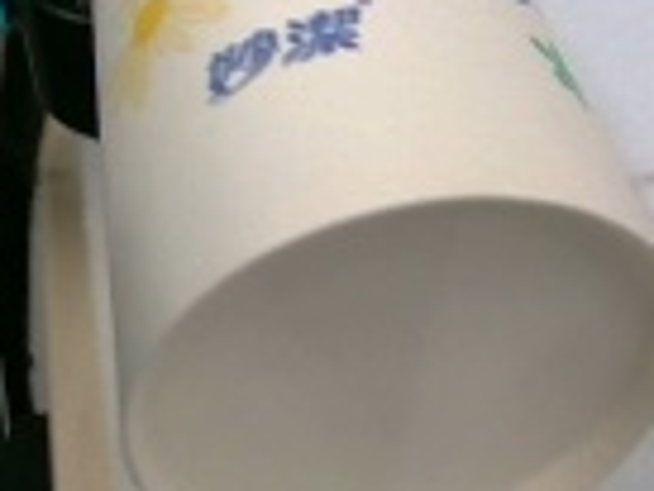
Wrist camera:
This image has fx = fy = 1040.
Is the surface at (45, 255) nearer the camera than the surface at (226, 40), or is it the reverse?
surface at (226, 40)

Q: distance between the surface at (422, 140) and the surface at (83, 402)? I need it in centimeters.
19.2

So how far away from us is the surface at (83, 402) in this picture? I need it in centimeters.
25.8

